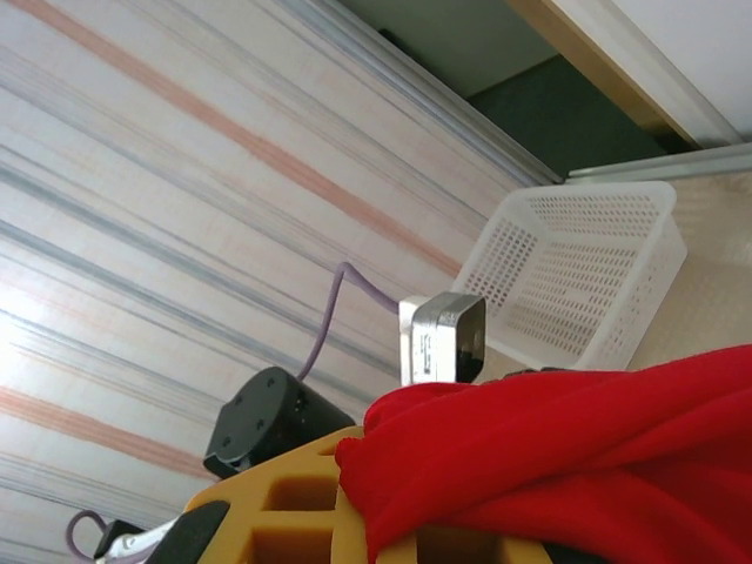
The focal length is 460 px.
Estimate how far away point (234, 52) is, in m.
0.730
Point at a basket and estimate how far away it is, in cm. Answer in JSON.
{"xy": [572, 264], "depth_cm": 74.7}
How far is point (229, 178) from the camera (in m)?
0.752
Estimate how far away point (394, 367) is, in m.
0.883
